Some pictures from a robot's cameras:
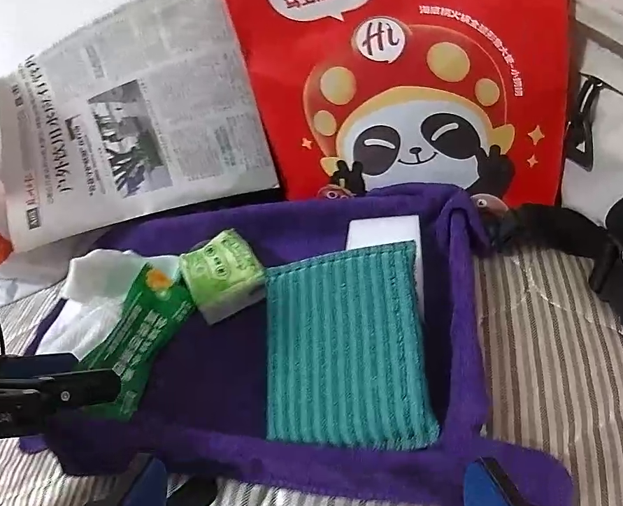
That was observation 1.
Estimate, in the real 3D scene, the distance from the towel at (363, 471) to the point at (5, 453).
29.9 centimetres.
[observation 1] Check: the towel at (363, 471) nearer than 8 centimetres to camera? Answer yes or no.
No.
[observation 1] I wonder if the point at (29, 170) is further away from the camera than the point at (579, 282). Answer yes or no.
Yes.
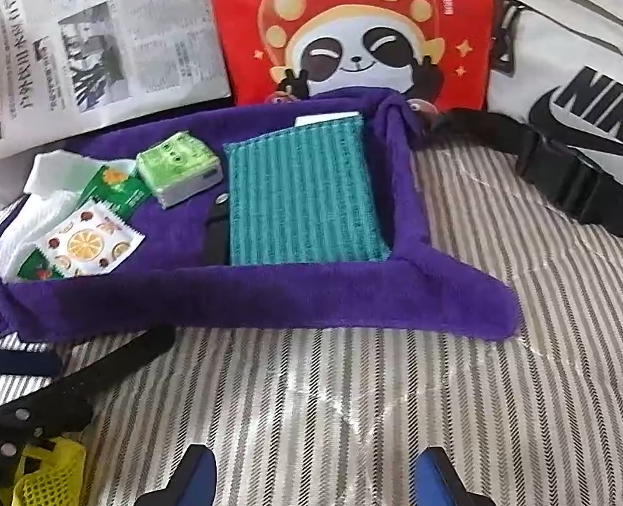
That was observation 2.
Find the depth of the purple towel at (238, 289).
21.8 centimetres.
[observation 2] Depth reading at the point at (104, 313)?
23.2 centimetres.
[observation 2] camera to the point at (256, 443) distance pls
18.3 centimetres.
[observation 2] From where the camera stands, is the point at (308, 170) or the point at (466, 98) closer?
The point at (308, 170).
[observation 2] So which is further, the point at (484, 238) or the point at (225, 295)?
The point at (484, 238).
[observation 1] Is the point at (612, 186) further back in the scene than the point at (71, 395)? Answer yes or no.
Yes.
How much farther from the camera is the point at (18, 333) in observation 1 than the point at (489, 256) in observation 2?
13.7 centimetres.
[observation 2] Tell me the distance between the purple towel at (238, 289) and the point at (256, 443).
7.8 centimetres.
